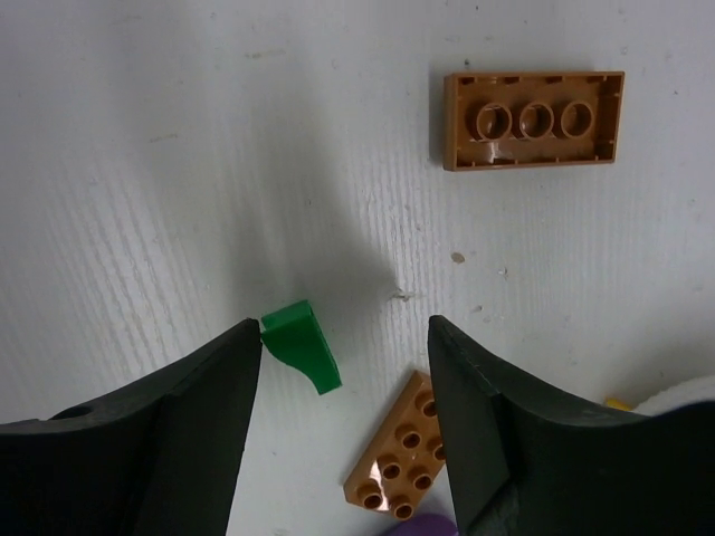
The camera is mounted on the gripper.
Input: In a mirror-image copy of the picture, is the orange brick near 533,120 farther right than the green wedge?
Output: no
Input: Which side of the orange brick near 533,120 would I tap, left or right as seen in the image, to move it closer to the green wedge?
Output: right
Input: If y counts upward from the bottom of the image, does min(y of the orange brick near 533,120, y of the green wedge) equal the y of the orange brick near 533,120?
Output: no
